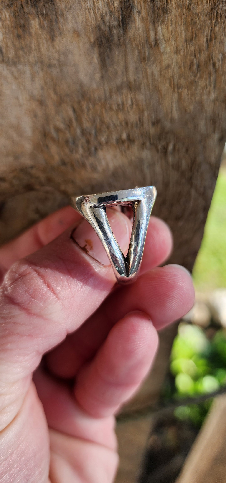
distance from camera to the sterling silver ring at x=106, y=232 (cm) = 10
